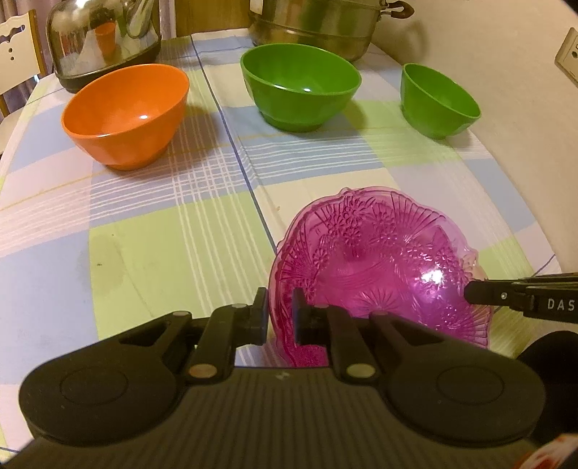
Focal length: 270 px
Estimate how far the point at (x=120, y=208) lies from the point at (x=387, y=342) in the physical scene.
~10.7 inches

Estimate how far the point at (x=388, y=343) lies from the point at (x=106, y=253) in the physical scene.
~9.8 inches

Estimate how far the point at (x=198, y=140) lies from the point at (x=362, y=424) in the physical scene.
~12.9 inches

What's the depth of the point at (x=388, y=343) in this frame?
~2.8 inches

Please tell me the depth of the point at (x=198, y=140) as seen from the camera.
~12.2 inches

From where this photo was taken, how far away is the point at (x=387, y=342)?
~2.9 inches

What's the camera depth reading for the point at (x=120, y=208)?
~9.7 inches

